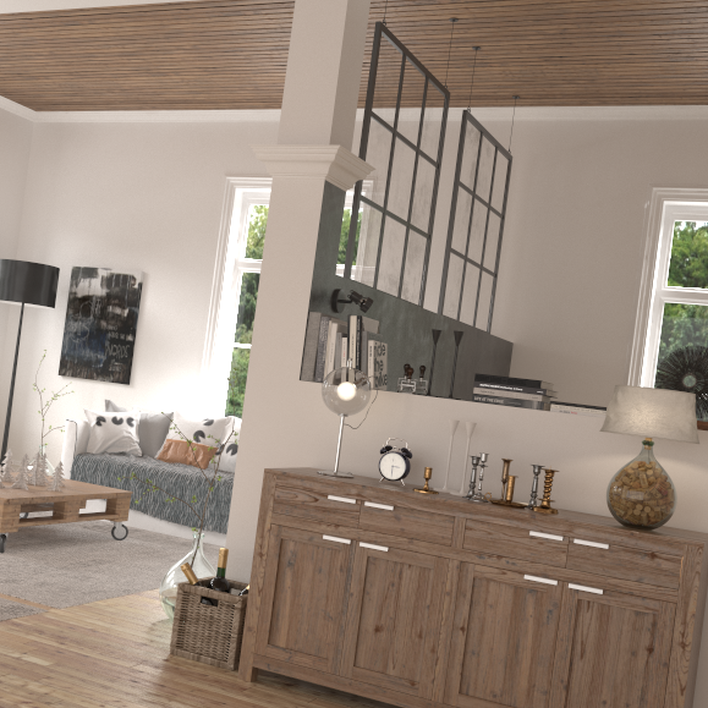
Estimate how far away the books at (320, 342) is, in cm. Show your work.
Edge pixels: (327, 314), (317, 383)
Physical size ~ 27.6 cm
Size in the image = sqrt((327 - 317)**2 + (383 - 314)**2) = 70 px
Focal length ~ 1080 px
Depth = focal length * physical size / size in the image = 1080 * 27.6 / 70 = 425.8 cm
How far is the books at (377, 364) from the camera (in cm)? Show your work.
Edge pixels: (377, 340), (377, 388)
Physical size ~ 18.7 cm
Size in the image = 388 - 340 = 48 px
Depth = focal length * physical size / size in the image = 1080 * 18.7 / 48 = 420.8 cm
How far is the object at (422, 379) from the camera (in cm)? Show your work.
Edge pixels: (435, 328), (424, 395)
Physical size ~ 25.8 cm
Size in the image = sqrt((435 - 424)**2 + (395 - 328)**2) = 68 px
Depth = focal length * physical size / size in the image = 1080 * 25.8 / 68 = 409.8 cm
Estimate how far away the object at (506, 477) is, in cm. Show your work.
Edge pixels: (507, 458), (501, 500)
Physical size ~ 14.4 cm
Size in the image = sqrt((507 - 501)**2 + (500 - 458)**2) = 42 px
Depth = focal length * physical size / size in the image = 1080 * 14.4 / 42 = 370.3 cm
